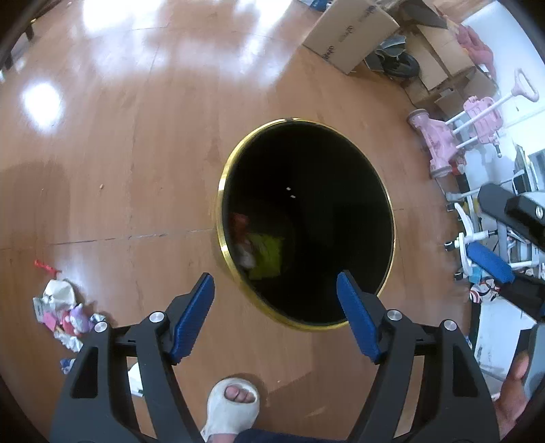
**How far does point (304, 72) sit from the yellow-green wrapper at pixel (267, 254) (mm)?**
roughly 685 mm

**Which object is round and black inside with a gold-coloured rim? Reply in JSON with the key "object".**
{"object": "open container"}

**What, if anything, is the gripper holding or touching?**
The gripper isn't holding anything.

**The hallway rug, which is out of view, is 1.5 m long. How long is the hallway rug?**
1.5 m

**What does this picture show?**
A view down past blue-tipped gripper fingers to a round black container with a gold-coloured rim on a shiny tan floor, with cardboard boxes and other household clutter around the edges.

